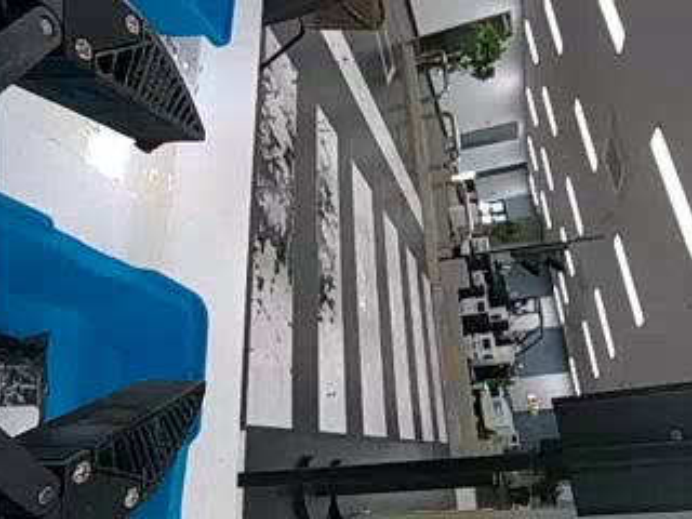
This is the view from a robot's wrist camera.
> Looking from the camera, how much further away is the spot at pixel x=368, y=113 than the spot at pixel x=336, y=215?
Approx. 150 centimeters.
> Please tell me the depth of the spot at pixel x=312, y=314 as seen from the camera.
Approx. 273 centimeters.
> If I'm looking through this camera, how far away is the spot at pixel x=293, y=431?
Approx. 228 centimeters.
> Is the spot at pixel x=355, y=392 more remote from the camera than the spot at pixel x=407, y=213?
No.
